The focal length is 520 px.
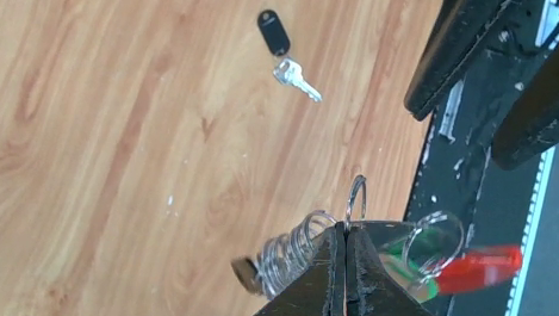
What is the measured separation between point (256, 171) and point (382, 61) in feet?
0.544

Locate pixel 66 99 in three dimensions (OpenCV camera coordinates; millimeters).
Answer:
(-192, -53, 502)

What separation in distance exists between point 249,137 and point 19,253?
22.2 cm

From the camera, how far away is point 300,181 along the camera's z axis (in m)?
0.488

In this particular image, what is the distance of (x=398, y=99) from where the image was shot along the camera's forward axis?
504mm

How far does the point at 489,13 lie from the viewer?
10.1 cm

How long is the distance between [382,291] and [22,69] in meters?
0.493

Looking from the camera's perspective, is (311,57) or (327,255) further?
(311,57)

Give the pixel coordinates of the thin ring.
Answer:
(355,202)

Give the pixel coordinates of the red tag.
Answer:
[479,264]

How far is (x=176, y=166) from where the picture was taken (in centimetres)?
49.1

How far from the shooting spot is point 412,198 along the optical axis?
484 millimetres

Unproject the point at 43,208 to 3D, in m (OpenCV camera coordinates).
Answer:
(-0.206, 0.045, 0.484)

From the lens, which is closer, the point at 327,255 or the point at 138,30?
the point at 327,255

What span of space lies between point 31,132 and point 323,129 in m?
0.264

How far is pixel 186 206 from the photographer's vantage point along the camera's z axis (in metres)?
0.484

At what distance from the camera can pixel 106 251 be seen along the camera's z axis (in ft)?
1.563

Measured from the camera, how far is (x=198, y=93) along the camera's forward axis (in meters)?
0.504

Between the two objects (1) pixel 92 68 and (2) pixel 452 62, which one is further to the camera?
(1) pixel 92 68
